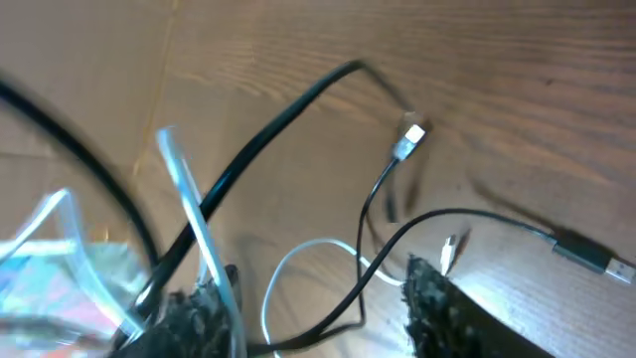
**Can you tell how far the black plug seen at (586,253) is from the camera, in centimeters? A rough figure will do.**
21 cm

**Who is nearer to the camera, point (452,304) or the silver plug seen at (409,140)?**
point (452,304)

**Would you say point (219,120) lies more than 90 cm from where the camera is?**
no

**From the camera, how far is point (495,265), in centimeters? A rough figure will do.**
24 cm

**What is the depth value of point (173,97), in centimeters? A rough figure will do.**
71 cm

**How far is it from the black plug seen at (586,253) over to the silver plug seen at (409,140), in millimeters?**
152 mm

